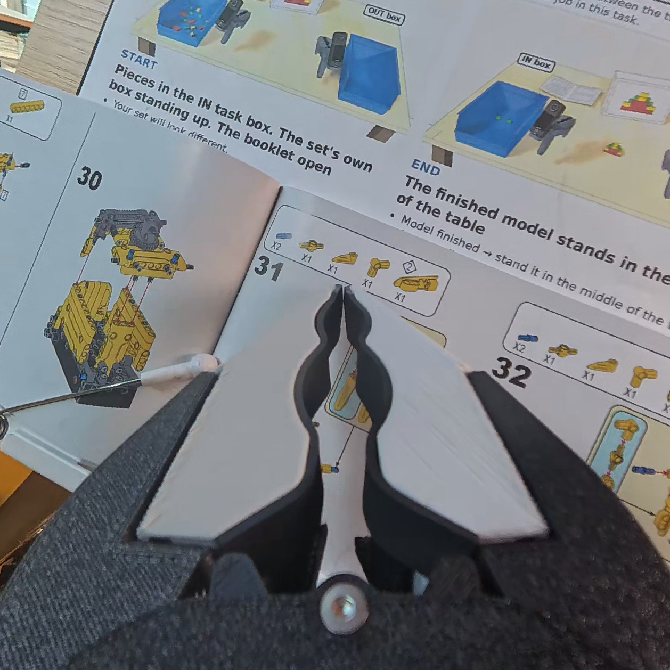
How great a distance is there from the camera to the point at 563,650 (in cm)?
4.7

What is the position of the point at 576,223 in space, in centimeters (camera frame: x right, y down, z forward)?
(8.4, -3.9, 14.6)

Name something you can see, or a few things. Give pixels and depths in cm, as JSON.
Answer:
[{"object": "open white instruction booklet", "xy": [70, 261], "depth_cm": 17.4}]

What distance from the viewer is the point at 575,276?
0.478ft

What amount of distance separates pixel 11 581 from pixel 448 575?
0.192ft

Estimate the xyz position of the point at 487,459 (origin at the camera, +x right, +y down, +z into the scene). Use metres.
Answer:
(0.027, 0.022, 0.074)

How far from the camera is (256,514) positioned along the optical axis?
67 mm

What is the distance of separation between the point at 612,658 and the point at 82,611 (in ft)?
0.213

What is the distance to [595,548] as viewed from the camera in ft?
0.200

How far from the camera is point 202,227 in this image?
0.162 meters

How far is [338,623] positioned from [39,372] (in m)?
0.171

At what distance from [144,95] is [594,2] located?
0.176 metres

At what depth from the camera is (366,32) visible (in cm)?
16.4

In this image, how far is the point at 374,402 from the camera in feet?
0.349

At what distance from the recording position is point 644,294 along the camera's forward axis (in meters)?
0.141
